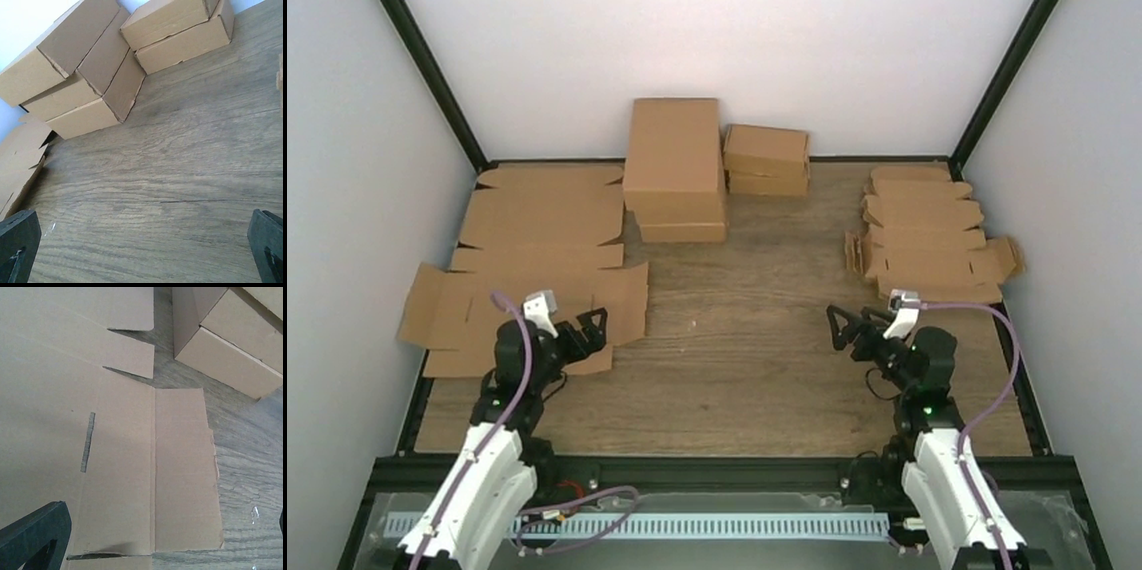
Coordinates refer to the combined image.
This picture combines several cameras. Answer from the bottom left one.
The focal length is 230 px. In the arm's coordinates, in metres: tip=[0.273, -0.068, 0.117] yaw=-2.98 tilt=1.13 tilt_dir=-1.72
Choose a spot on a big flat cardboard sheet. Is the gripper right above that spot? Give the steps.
Big flat cardboard sheet: at (101, 440)
Going straight down, the gripper lands at: (99, 546)
Gap right in the image ≈ -0.012 m
Gap up in the image ≈ 0.086 m
Image right, in the arm's axes = (cos(yaw), sin(yaw)) = (cos(-2.98), sin(-2.98)) = (-0.987, -0.161)
Image up, in the arm's axes = (-sin(yaw), cos(yaw)) = (0.161, -0.987)
Move = gap right × image right + gap up × image up = -0.012 × (-0.987, -0.161) + 0.086 × (0.161, -0.987) = (0.026, -0.083) m
New position = tip + move = (0.273, -0.068) + (0.026, -0.083) = (0.299, -0.151) m
Length of the move = √(0.026² + (-0.083)²) = 0.087 m
Lined up (within 0.02 m)? 0.087 ≥ 0.02, so no
